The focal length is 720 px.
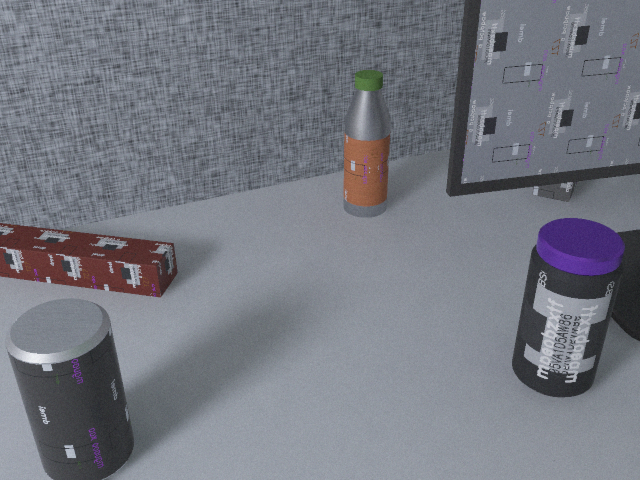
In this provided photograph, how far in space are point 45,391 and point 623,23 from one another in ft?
1.617

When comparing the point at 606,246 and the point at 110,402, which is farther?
the point at 606,246

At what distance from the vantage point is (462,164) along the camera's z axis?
584 millimetres

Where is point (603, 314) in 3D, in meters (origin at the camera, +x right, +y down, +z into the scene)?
(0.211, 0.055, 0.536)

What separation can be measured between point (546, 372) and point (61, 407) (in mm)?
360

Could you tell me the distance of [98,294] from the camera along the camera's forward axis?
70.5 centimetres

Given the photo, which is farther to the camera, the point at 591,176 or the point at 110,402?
the point at 591,176

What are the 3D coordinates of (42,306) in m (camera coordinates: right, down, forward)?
(-0.188, 0.045, 0.488)

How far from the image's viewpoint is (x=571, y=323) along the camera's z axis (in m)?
0.535

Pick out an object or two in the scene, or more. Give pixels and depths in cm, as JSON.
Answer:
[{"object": "bottle", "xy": [366, 148], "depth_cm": 78.3}, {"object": "can", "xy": [72, 388], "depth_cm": 46.1}]

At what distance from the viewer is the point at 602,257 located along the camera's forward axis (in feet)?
1.675

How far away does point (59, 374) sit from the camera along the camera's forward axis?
17.79 inches

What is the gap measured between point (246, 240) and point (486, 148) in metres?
0.308

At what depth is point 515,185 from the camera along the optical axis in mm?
607

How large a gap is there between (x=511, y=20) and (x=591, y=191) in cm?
41.3

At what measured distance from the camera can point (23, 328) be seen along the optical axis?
0.468 m

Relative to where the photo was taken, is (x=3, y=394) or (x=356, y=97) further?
(x=356, y=97)

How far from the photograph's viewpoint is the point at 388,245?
778mm
